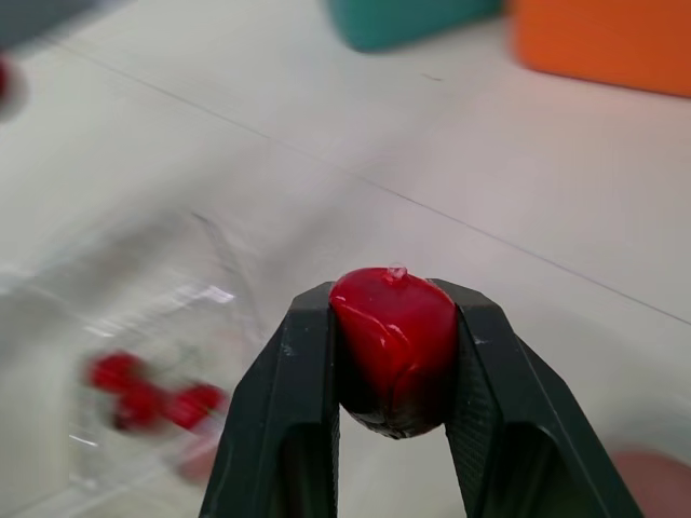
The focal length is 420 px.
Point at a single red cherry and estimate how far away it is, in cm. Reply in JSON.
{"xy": [394, 350], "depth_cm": 6.7}
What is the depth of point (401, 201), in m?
0.331
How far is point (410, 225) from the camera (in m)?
0.315
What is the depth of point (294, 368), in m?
0.062
